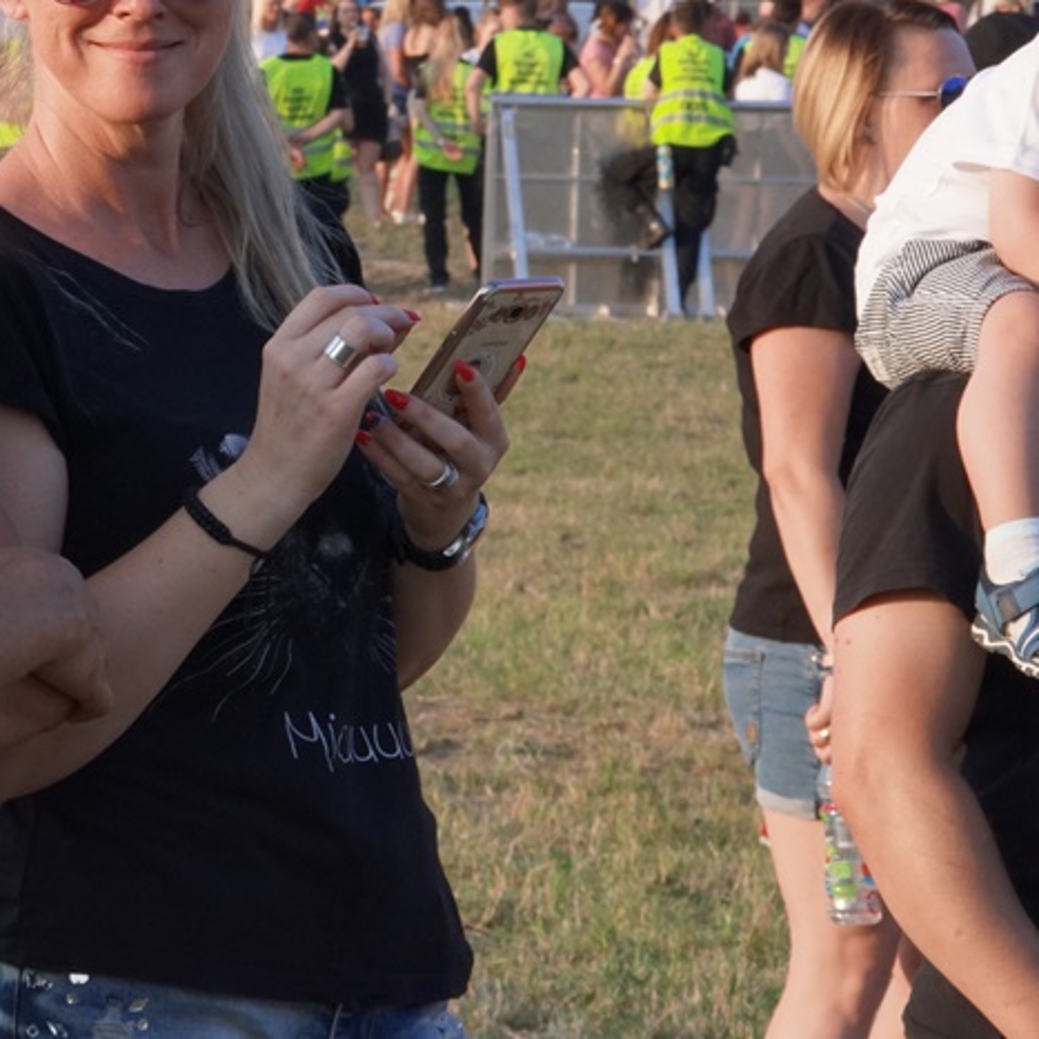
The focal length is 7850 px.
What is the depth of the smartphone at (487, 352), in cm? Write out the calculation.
Edge pixels: (533, 277), (445, 413)
True size across the view ≈ 9.8 cm
Apparent size = √((533 - 445)² + (413 - 277)²) = 162 px
Distance = focal length × true size / apparent size = 7850 × 9.8 / 162 = 474.9 cm
